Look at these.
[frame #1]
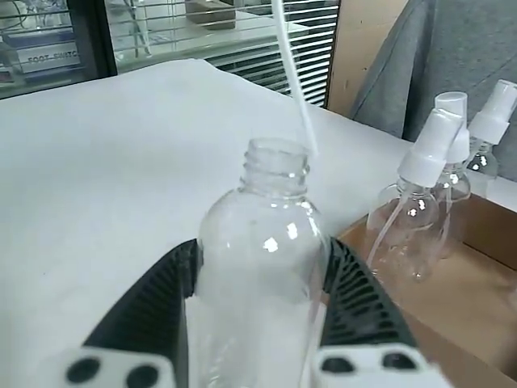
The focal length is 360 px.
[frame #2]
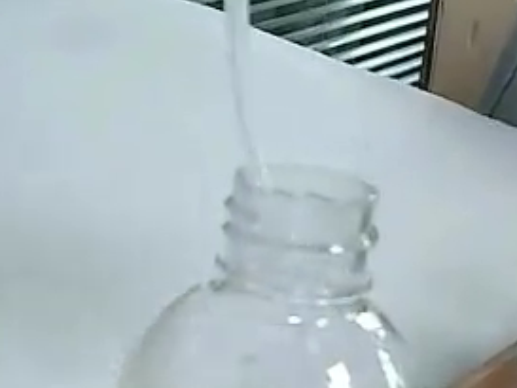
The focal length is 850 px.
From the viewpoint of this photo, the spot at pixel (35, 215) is 44.9 centimeters away.
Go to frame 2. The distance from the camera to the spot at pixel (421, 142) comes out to 54.6 centimeters.
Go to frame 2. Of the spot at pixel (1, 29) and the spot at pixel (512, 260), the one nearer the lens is the spot at pixel (512, 260).
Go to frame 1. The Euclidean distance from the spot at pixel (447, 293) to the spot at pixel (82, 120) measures 50.0 centimeters.
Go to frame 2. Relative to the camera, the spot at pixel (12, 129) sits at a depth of 53.2 centimeters.
